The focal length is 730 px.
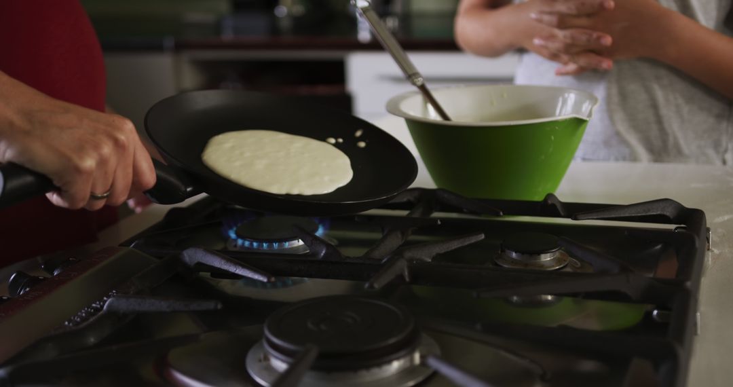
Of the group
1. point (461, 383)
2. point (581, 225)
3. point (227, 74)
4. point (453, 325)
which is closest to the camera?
point (461, 383)

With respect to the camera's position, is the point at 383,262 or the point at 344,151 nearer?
the point at 383,262

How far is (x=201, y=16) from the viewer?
278 centimetres

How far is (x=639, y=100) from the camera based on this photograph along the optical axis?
3.49 feet

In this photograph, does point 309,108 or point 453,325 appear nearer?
point 453,325

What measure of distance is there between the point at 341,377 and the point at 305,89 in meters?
1.92

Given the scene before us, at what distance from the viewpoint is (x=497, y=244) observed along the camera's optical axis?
625 millimetres

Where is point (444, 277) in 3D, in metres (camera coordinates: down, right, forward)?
(0.06, 0.05, 0.49)

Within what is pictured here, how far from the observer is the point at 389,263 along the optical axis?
0.49 meters

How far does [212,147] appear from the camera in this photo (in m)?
0.68

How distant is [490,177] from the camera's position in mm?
740

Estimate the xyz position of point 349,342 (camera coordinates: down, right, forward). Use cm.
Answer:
(8, -1, 38)

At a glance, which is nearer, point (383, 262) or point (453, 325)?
point (453, 325)

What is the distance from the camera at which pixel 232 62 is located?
7.86ft

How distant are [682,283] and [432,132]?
0.32 metres

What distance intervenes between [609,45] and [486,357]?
2.22 ft

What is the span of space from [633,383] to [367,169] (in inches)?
15.0

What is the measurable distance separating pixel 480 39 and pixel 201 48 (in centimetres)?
129

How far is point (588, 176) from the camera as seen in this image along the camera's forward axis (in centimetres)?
91

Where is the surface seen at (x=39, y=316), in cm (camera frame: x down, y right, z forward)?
(8, -20, 45)

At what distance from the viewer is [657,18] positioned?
938 millimetres

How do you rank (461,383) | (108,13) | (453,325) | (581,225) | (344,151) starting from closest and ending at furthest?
(461,383), (453,325), (581,225), (344,151), (108,13)

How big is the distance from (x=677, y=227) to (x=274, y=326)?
39 centimetres
